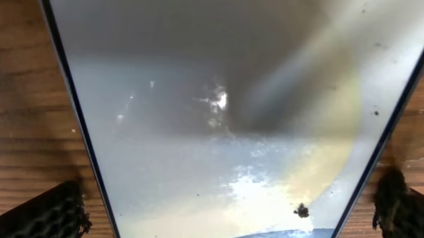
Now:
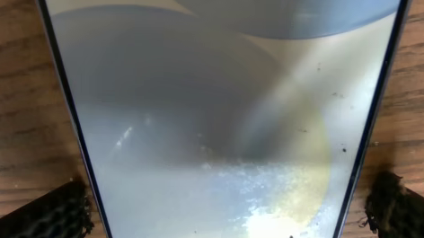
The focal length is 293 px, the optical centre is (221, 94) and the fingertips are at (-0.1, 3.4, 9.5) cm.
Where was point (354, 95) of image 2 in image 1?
[401, 47]
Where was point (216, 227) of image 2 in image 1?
[218, 191]
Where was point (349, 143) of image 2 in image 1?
[384, 105]
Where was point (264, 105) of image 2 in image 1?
[292, 55]
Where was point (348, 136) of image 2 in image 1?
[383, 96]
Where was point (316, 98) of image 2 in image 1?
[354, 48]
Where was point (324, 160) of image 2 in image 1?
[351, 123]
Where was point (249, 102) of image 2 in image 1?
[274, 51]
